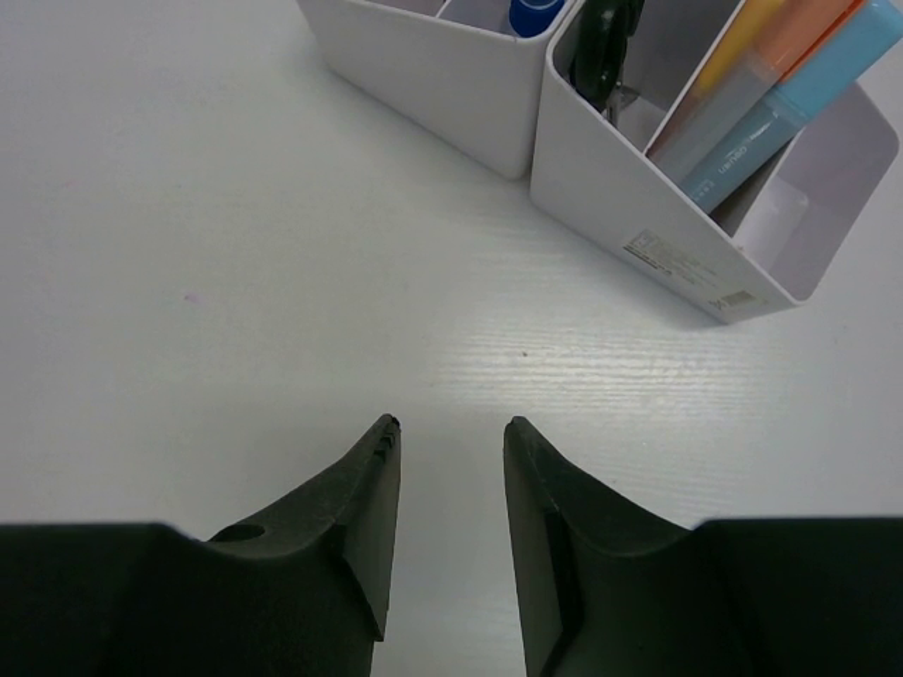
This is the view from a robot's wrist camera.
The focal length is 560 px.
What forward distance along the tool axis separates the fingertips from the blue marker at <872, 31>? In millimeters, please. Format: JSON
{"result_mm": 130}

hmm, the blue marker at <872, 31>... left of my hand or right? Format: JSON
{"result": "right"}

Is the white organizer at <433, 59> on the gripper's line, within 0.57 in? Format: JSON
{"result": false}

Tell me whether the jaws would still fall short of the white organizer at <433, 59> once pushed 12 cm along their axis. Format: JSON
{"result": true}

